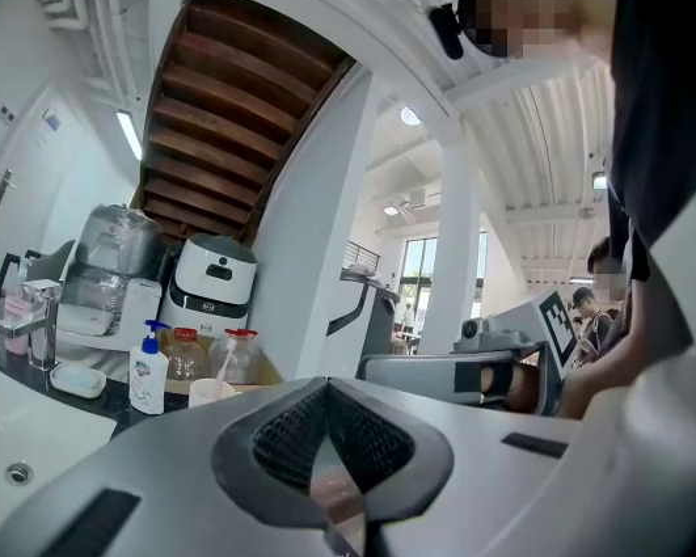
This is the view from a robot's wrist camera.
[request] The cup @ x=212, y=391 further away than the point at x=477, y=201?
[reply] Nope
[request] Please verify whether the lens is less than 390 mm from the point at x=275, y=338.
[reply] Nope
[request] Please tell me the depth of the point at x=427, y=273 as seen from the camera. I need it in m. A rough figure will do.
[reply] 6.49 m
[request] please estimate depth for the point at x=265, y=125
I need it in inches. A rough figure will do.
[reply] 51 in
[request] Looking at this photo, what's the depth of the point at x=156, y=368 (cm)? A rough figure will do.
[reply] 22 cm
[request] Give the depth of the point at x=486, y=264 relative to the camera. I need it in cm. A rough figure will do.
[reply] 544 cm
